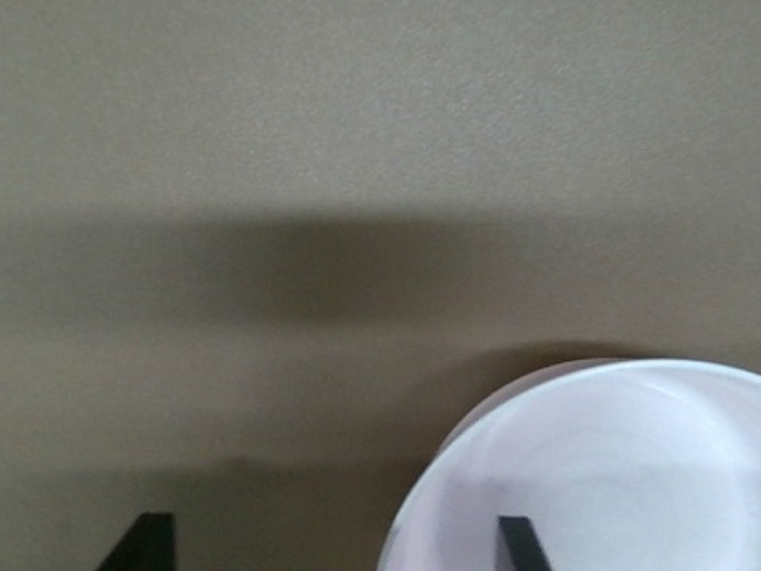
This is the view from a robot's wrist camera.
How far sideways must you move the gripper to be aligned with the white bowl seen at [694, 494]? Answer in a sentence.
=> The lateral offset of the white bowl seen at [694, 494] from the gripper fingertips is 9.6 centimetres to the right.
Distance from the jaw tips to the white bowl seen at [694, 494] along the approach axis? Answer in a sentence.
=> The approach-axis offset between the TCP and the white bowl seen at [694, 494] is 2.8 centimetres.
